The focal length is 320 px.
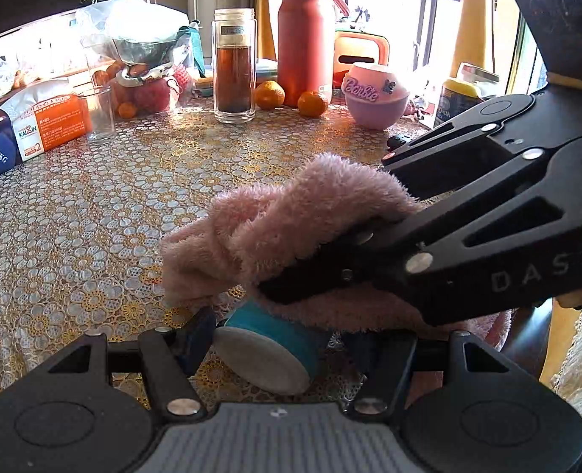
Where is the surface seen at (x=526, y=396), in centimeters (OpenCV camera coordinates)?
(5.4, 3.6, 5.1)

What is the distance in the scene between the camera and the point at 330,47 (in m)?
0.479

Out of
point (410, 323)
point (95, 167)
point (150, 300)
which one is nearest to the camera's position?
point (410, 323)

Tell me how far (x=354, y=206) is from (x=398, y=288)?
2.8cm

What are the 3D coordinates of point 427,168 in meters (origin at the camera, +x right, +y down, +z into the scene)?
(0.059, -0.029, 0.127)

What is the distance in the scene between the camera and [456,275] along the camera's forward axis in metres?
0.067

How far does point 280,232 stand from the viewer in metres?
0.097

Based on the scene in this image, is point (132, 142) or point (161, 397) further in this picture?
point (132, 142)

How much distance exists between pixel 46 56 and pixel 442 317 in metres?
1.971

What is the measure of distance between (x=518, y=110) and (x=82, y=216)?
0.341 meters

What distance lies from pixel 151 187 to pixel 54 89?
0.993ft

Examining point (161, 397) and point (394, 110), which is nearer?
point (161, 397)

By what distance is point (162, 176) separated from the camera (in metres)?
0.320

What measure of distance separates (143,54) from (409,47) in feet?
8.372

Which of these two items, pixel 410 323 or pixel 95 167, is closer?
pixel 410 323

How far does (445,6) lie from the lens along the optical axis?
6.494 feet

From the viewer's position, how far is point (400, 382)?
0.065 meters

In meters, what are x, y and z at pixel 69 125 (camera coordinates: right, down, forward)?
(-0.348, -0.177, 0.389)

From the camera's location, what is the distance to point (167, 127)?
437 millimetres

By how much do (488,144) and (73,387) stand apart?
0.152m

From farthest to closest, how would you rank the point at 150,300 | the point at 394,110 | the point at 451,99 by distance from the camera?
the point at 394,110
the point at 451,99
the point at 150,300

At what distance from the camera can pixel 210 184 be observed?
31.0 centimetres

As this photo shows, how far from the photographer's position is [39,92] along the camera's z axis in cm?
34.4
